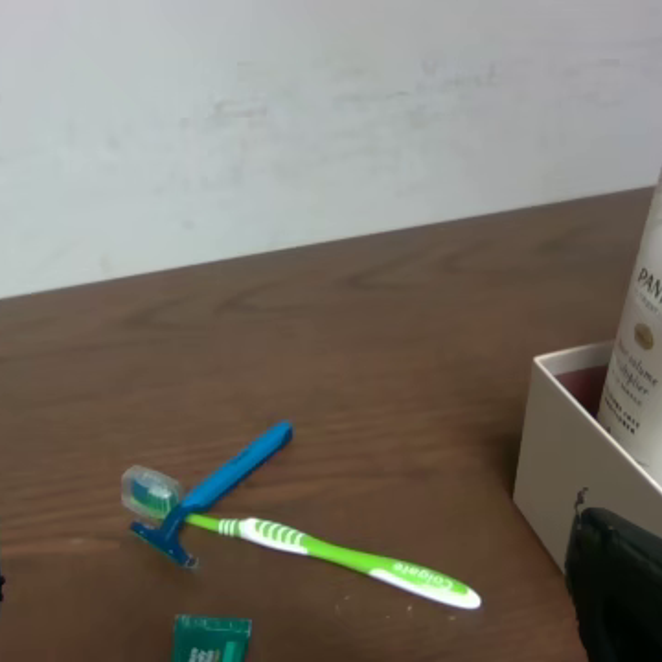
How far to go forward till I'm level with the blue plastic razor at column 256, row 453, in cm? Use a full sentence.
Projected onto the approach axis, the distance from the fingertips to the blue plastic razor at column 256, row 453 comes to 21.5 cm.

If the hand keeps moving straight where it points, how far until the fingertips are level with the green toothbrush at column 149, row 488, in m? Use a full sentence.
Along the gripper's pointing direction, the green toothbrush at column 149, row 488 lies ahead of the fingertips by 0.179 m.

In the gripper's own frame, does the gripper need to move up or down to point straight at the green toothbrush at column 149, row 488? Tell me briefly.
Move down.

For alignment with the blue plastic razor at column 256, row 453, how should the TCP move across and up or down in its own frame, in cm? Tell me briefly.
Shift 0.9 cm to the left and 14.7 cm down.

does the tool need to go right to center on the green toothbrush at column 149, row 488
no

